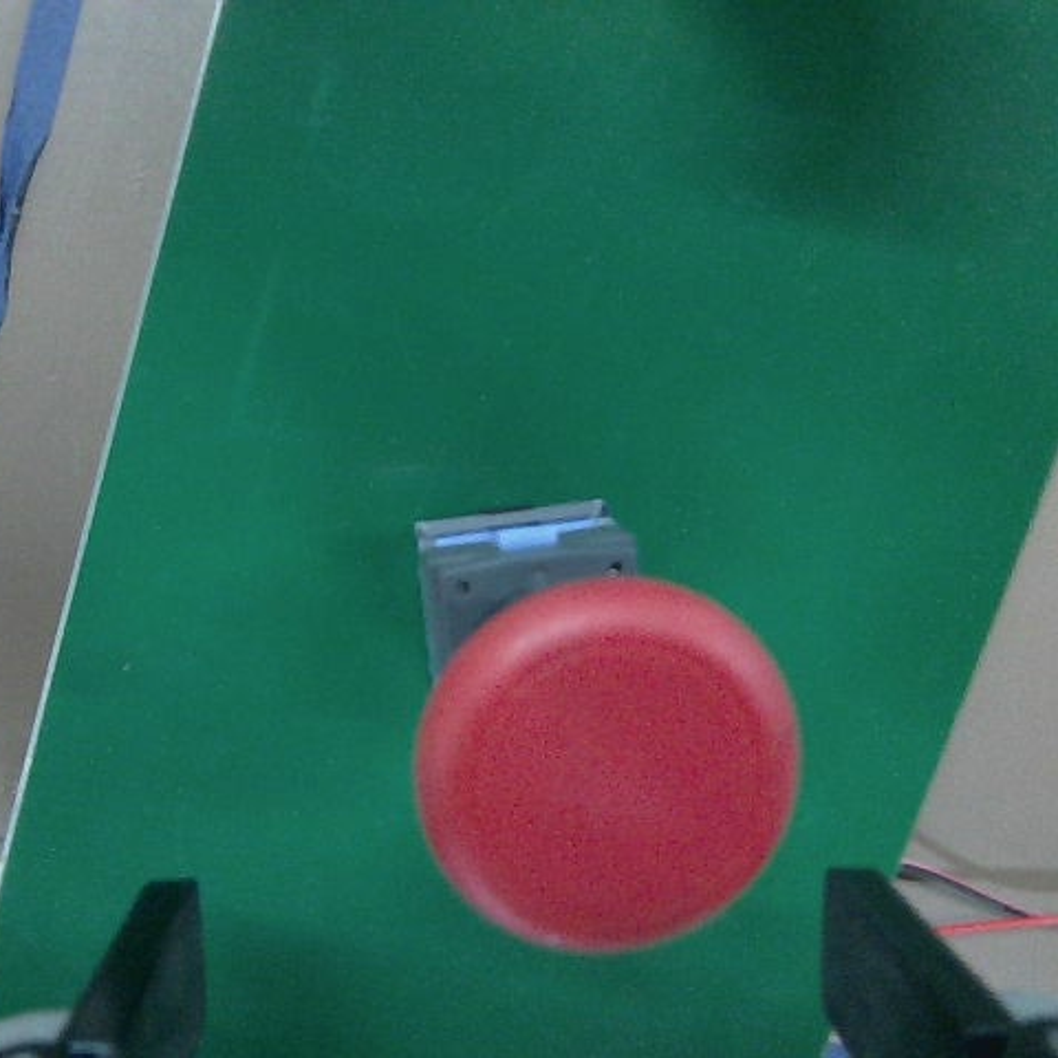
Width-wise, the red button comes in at 4.7 centimeters.
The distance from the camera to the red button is 12.2 centimeters.
